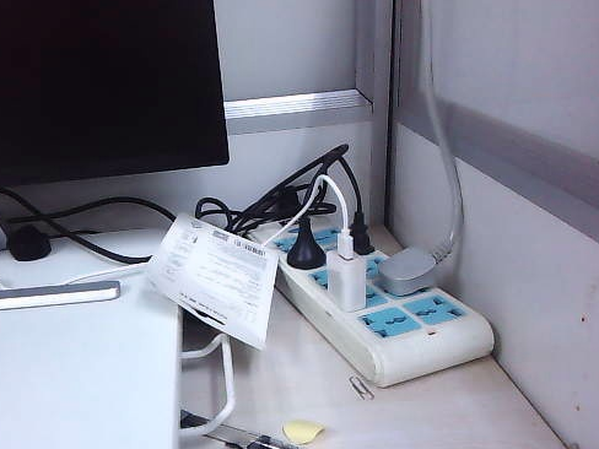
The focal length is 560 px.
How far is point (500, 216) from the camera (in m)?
0.400
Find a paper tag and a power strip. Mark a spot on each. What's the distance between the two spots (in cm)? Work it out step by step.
Paper tag: pixel (217, 280), depth: about 45.4 cm
Power strip: pixel (383, 310), depth: about 42.9 cm
Difference across the image: about 13.0 cm
Depth difference = 45.4 - 42.9 = 2.5 cm
Total distance = sqrt(difference across the image^2 + depth difference^2) = sqrt(13.0^2 + 2.5^2) = 13.2 cm
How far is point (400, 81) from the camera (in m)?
0.567
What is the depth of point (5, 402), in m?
0.330
